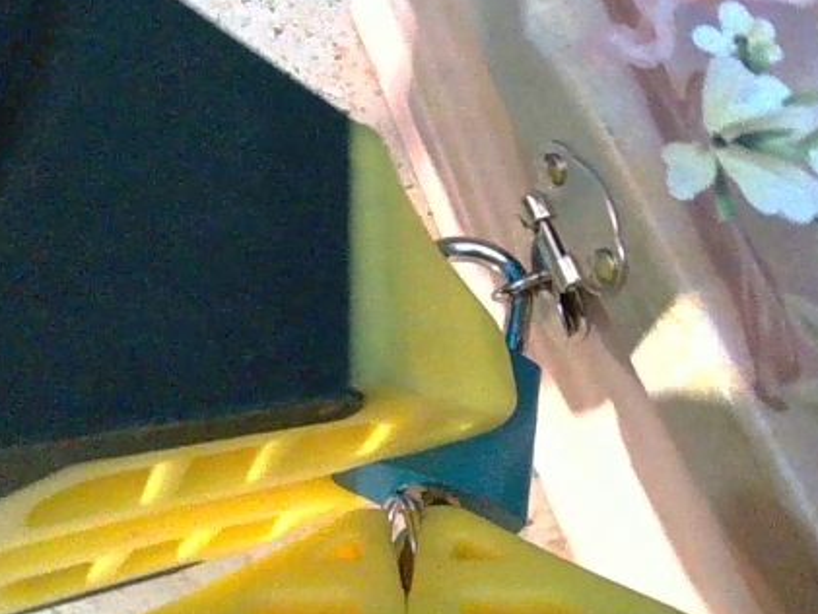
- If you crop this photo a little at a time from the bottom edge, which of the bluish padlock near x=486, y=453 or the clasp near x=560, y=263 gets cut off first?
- The bluish padlock
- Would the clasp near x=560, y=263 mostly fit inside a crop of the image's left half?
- No
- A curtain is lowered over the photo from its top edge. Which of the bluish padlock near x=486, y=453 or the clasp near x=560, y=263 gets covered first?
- The clasp
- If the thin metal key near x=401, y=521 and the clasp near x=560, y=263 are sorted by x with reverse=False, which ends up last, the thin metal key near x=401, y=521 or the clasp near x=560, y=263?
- The clasp
